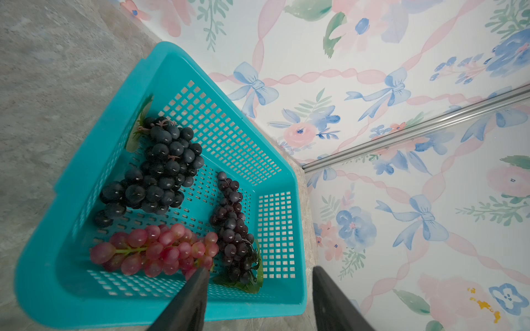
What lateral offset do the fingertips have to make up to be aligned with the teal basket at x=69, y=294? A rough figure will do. Roughly 10 cm left.
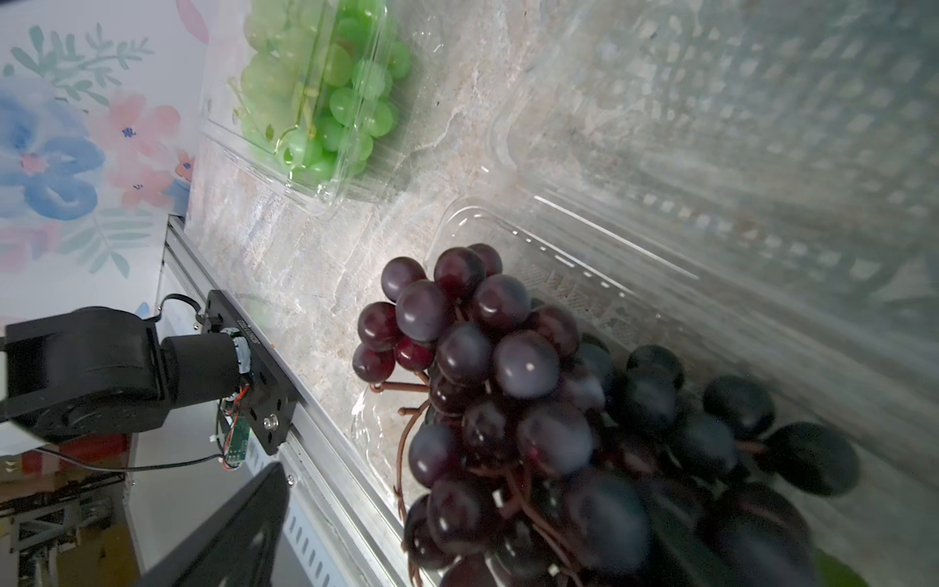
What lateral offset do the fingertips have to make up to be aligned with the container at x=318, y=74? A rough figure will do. Roughly 8 cm left.
